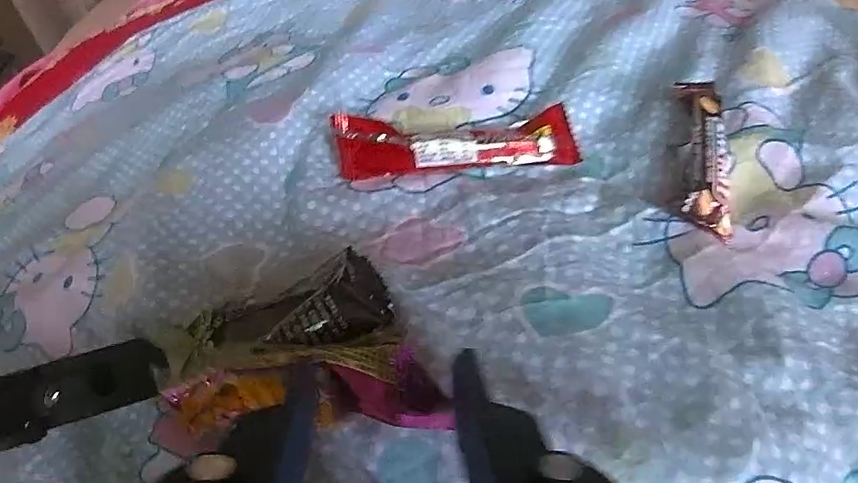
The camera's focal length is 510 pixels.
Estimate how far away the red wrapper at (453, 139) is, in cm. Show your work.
Actual size ≈ 11.1 cm
Edge pixels: (334, 149), (572, 130)
Size in pixels = sqrt((572 - 334)^2 + (149 - 130)^2) = 239 px
Distance = focal length * actual size / size in pixels = 510 * 11.1 / 239 = 23.7 cm
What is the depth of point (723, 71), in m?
0.205
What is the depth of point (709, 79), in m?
0.206
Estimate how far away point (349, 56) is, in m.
0.294
